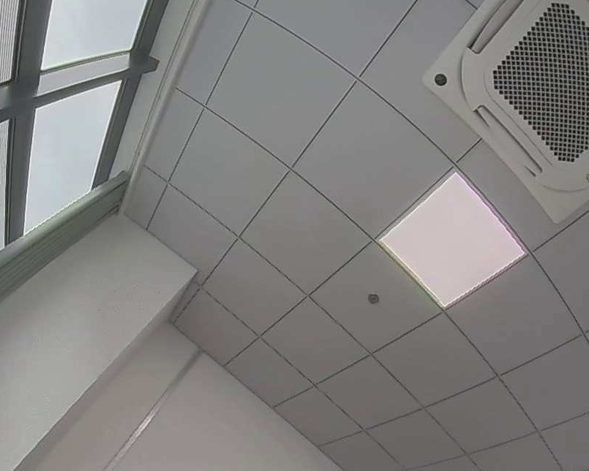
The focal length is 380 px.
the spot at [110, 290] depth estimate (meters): 2.244
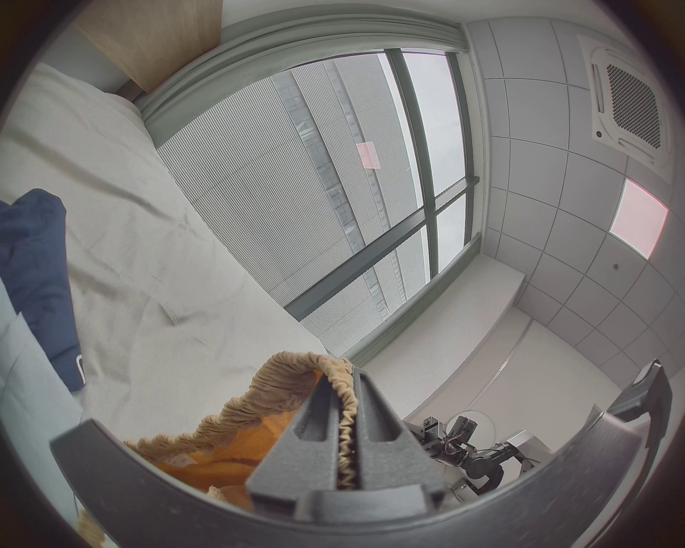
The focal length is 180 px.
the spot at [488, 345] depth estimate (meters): 2.170
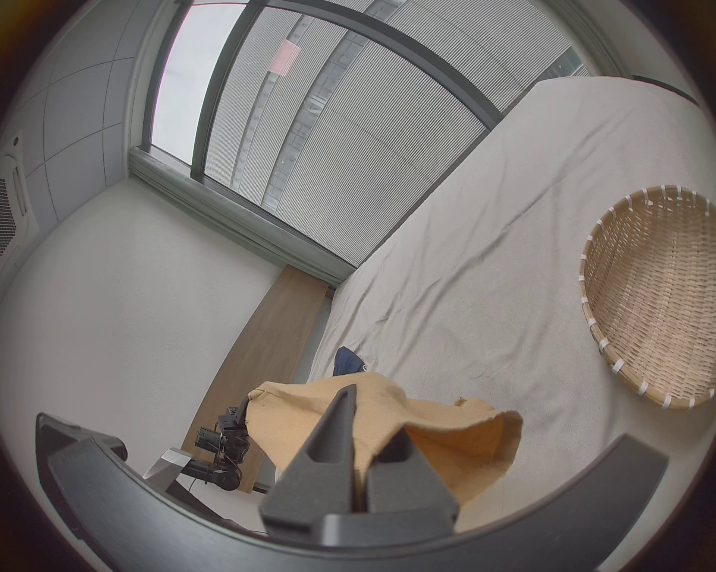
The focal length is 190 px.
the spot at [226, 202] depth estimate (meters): 1.201
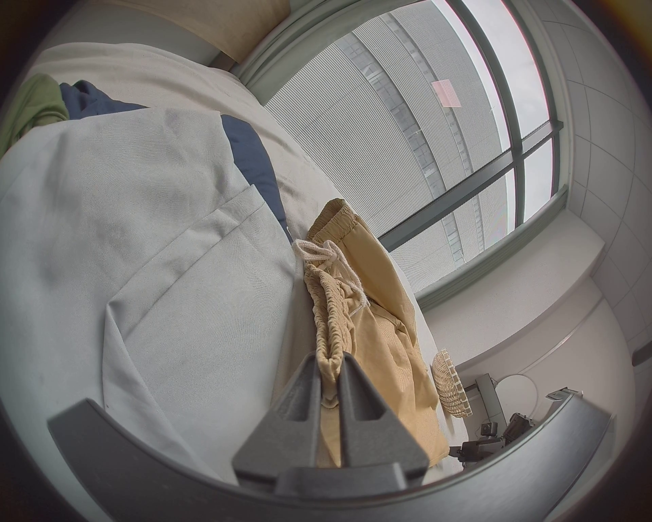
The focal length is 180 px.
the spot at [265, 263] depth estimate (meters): 0.156
